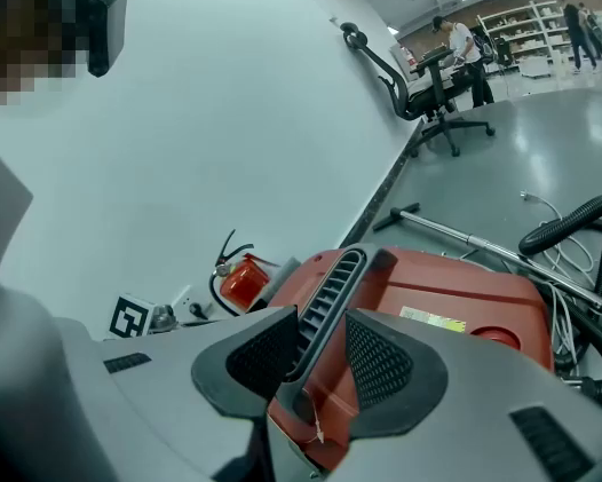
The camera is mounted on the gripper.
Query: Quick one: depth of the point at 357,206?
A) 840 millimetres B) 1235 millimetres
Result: A
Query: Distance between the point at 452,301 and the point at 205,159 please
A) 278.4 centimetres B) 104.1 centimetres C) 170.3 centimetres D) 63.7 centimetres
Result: D
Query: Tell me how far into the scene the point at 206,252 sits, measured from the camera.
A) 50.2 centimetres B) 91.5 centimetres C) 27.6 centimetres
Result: A
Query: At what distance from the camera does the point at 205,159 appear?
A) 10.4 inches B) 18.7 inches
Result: B
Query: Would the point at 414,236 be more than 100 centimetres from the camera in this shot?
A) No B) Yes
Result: A
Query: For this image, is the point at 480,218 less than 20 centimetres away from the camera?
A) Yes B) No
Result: B
